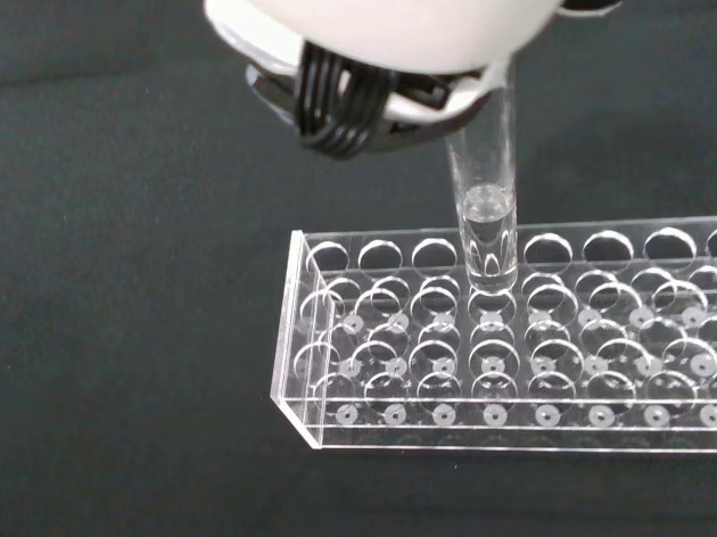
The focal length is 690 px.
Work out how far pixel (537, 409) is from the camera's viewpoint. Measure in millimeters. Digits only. 324
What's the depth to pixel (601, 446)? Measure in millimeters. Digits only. 316
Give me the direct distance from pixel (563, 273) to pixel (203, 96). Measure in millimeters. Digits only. 270
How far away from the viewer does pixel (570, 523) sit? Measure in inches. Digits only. 11.9
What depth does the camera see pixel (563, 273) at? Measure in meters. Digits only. 0.345
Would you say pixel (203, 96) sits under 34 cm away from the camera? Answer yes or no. no
